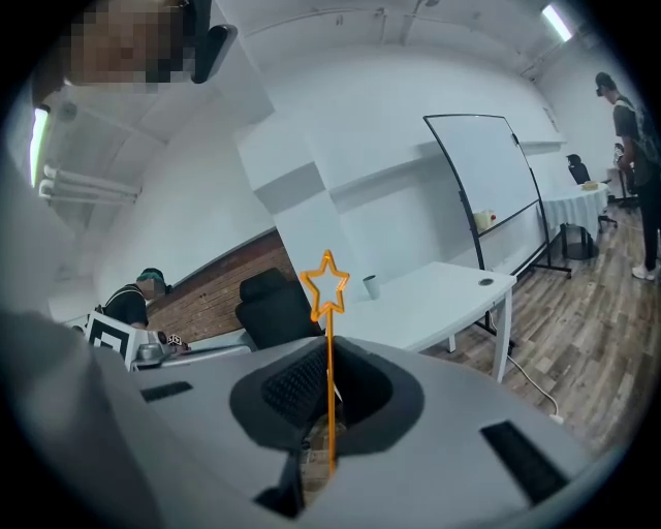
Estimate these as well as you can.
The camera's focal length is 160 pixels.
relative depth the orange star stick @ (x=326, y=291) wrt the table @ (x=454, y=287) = 45.2 cm
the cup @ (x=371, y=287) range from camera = 79.1 cm
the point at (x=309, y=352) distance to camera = 6.6 cm
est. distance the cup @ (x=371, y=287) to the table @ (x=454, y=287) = 39.3 cm
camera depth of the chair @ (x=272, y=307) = 100.8 cm
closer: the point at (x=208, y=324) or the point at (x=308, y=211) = The point at (x=308, y=211)
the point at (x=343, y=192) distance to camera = 107.3 cm
